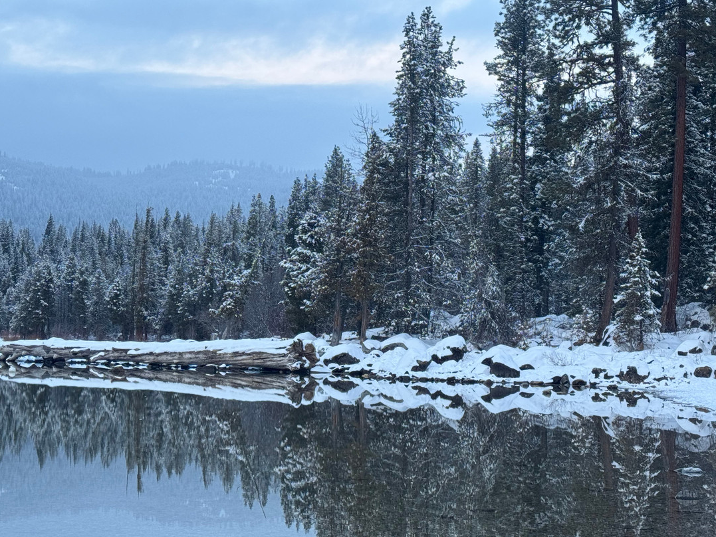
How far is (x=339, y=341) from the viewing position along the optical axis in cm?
3587

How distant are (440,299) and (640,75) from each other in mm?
14708

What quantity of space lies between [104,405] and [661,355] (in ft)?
61.5

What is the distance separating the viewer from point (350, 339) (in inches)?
1467

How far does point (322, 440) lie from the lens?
14508mm

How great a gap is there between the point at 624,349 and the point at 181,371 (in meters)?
21.4

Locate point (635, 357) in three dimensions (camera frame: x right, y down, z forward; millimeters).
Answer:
(9929, 3202, 25098)

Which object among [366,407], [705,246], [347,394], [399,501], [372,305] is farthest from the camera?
[372,305]

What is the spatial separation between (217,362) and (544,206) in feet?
64.6

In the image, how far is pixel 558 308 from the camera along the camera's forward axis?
156 ft

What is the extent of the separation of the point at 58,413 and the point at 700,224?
2783 centimetres

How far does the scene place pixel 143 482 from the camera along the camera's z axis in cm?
1109

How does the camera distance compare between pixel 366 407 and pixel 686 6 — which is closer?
pixel 366 407

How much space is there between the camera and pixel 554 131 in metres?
28.6

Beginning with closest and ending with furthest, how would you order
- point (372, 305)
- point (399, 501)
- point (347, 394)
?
point (399, 501)
point (347, 394)
point (372, 305)

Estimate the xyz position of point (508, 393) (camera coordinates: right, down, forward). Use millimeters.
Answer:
(5130, 4255, 23924)

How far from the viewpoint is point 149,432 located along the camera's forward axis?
15764mm

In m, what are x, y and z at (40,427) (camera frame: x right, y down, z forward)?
(-7.64, 3.82, 16.87)

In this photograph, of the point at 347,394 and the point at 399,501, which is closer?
the point at 399,501

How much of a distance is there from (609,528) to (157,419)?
12670 mm

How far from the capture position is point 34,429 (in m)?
16.5

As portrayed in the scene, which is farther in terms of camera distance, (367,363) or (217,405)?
(367,363)

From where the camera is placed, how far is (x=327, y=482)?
1078 cm
